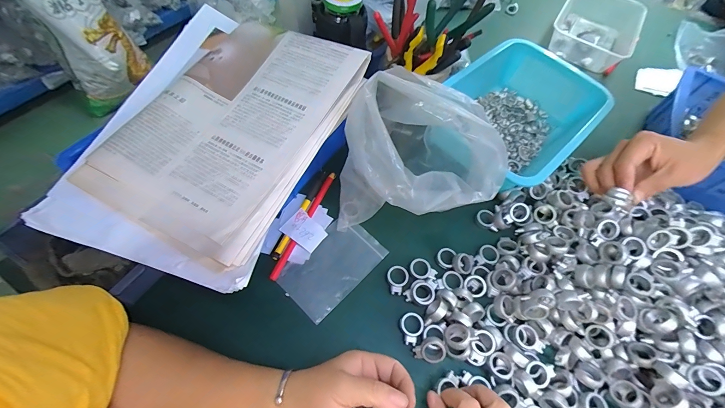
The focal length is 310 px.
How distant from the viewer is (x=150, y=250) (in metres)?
0.296

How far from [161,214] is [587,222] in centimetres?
48.9

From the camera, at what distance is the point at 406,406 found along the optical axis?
0.263m

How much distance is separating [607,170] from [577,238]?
0.095m

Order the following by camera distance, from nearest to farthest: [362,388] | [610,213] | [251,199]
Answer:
[362,388]
[251,199]
[610,213]

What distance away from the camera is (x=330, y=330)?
0.357 metres

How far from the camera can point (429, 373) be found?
34.4 cm

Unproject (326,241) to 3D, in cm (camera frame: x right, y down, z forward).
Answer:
(-4.6, 4.8, 40.7)

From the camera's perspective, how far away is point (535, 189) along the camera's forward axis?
0.437 metres

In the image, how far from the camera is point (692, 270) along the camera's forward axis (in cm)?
33.8

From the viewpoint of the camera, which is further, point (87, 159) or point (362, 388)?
point (87, 159)

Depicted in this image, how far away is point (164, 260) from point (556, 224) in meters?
0.454

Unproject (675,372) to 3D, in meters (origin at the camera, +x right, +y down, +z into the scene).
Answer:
(0.309, 0.167, 0.312)

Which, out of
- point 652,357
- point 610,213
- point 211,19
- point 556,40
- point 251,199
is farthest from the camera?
point 556,40

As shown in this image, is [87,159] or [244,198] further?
[87,159]

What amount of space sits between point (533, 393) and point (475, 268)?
14.0 centimetres

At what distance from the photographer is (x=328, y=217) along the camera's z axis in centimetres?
42.3

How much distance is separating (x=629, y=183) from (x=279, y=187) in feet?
1.140

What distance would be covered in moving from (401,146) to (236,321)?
308 mm

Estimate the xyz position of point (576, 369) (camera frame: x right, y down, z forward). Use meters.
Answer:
(0.234, 0.181, 0.345)

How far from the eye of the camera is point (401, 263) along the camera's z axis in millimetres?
405

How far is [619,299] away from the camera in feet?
1.102

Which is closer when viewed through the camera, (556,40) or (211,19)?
(211,19)
